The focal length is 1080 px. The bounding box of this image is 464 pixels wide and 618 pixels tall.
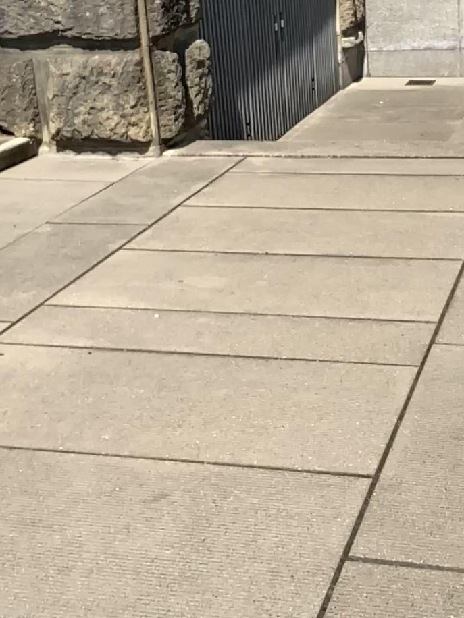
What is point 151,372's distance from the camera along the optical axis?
12.4 feet

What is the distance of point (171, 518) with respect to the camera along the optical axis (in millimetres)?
2894

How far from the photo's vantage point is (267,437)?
3254mm

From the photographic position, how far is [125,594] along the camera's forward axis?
2614 millimetres

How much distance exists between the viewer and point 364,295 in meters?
4.30

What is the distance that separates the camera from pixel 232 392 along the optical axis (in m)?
3.57

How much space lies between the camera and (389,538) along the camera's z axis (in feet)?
8.95

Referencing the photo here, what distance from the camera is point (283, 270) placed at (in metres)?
4.70
